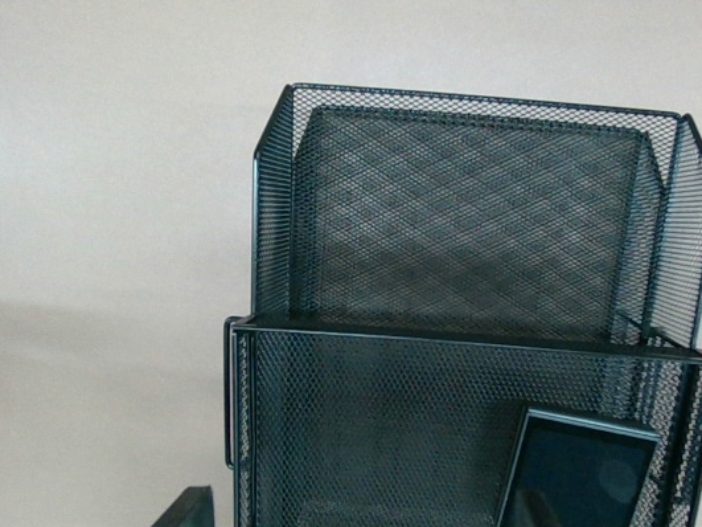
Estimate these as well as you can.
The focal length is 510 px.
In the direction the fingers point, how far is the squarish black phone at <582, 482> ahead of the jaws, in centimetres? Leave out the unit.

10.9

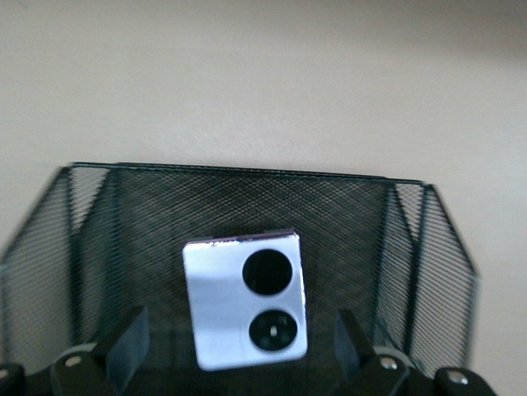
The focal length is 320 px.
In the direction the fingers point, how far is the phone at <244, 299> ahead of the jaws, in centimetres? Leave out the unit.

4.0

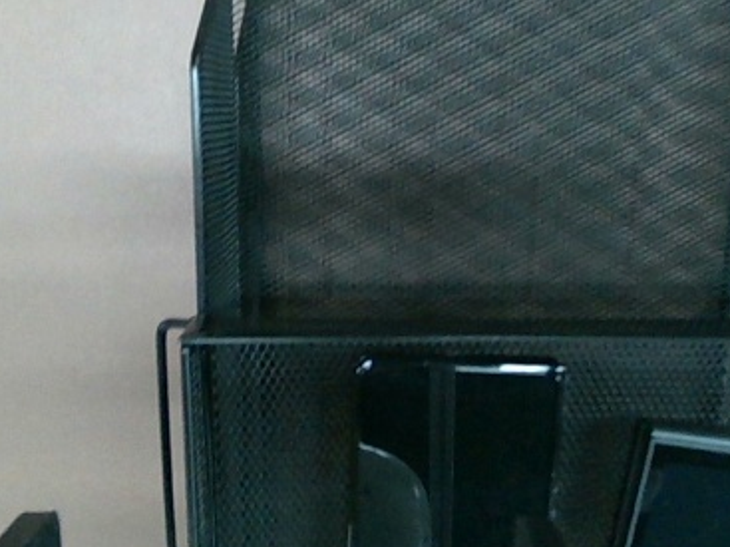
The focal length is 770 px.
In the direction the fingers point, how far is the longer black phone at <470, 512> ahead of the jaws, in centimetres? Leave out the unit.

9.6

